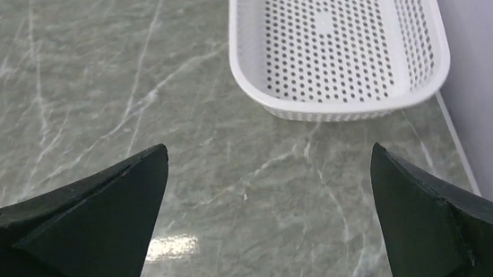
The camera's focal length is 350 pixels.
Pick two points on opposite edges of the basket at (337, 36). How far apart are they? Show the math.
Physical size ≈ 24.9 cm
Opposite edges: (229, 9), (438, 9)
Size in pixels = 438 − 229 = 209 px
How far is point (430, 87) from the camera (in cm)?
36.9
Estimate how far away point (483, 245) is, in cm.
6.6
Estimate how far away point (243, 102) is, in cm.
45.8
